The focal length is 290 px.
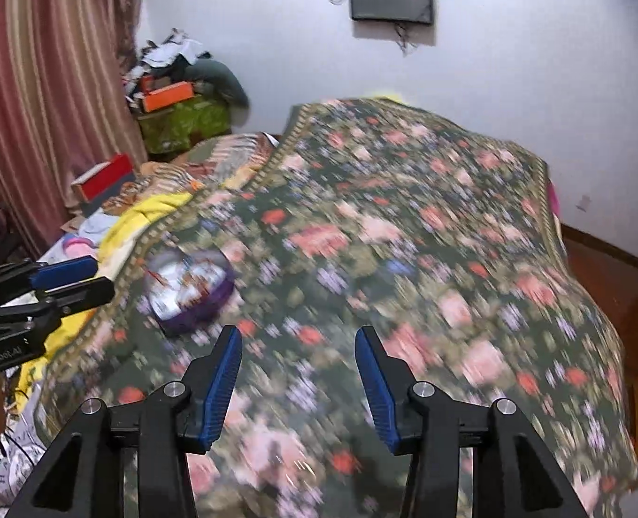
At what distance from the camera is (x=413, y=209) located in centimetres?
43.6

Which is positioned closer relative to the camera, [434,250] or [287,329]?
[287,329]

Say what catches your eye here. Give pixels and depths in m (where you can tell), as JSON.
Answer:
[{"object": "box", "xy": [189, 288], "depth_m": 0.274}, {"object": "striped curtain", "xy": [23, 94]}]

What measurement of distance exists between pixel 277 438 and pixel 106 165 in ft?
4.171

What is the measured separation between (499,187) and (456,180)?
12.9 cm

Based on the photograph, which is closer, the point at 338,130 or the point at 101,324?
the point at 101,324

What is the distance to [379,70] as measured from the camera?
4.071ft

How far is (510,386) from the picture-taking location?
168mm

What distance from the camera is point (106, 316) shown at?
306 mm

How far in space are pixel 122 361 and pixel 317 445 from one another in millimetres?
201

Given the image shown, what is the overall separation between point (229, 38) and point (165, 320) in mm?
1821

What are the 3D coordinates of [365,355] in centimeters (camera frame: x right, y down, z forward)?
(1.8, 3.6, 10.4)

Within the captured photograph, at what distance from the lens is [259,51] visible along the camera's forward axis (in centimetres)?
135.9

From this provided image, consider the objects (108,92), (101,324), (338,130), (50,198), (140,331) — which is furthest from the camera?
(108,92)

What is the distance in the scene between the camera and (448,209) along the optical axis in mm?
476

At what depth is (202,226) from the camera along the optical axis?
0.384 metres

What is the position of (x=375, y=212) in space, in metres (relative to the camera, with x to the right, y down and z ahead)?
(0.075, -0.062, 0.377)

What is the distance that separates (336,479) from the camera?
0.534ft
